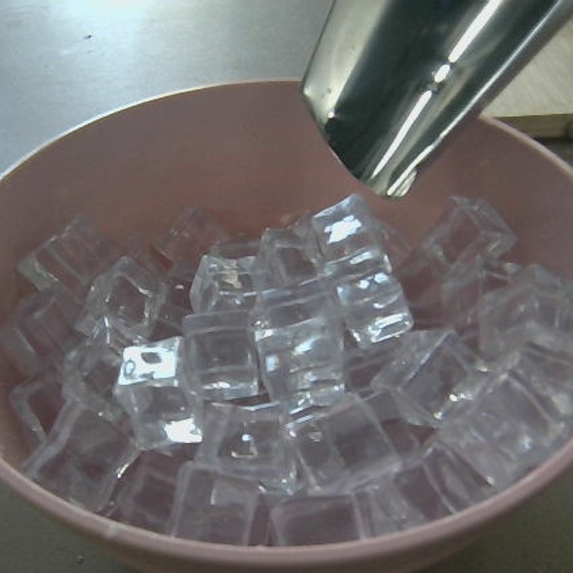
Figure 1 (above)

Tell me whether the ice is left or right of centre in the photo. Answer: left
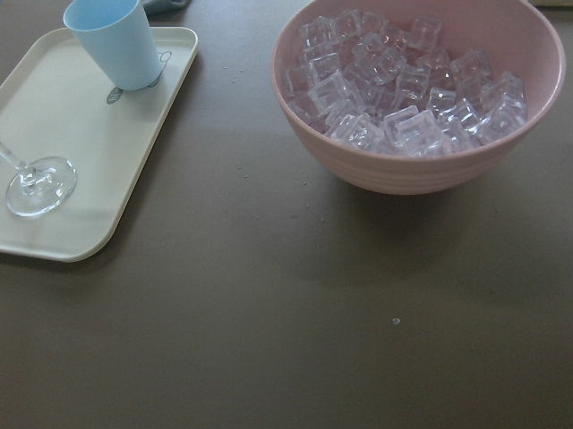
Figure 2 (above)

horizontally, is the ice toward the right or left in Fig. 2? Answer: right
